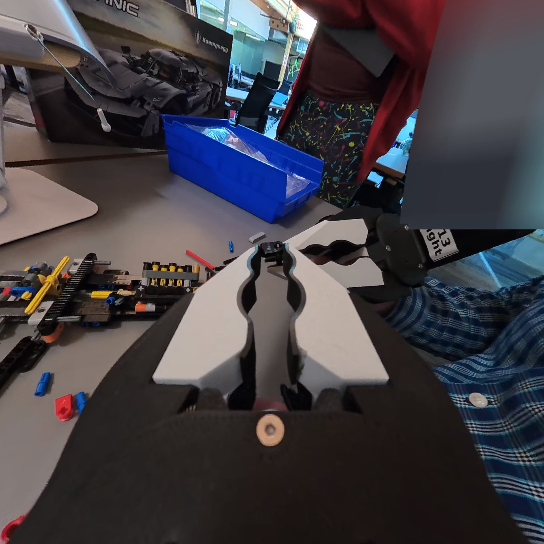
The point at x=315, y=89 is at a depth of 27.8 in.
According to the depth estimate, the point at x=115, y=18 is 15.8 in from the camera.
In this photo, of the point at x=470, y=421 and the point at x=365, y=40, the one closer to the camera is the point at x=470, y=421.
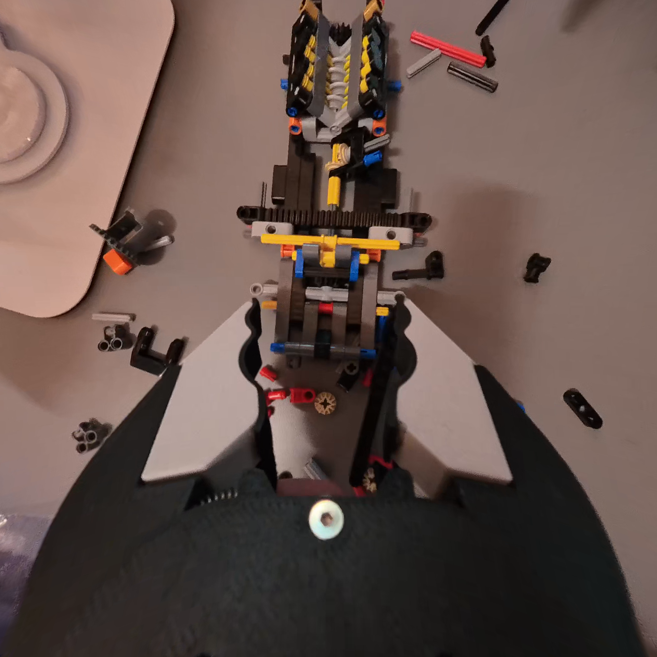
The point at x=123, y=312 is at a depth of 6.7 in.
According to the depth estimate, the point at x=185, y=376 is 3.4 in from the camera.
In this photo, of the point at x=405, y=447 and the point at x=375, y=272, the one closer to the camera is the point at x=405, y=447.
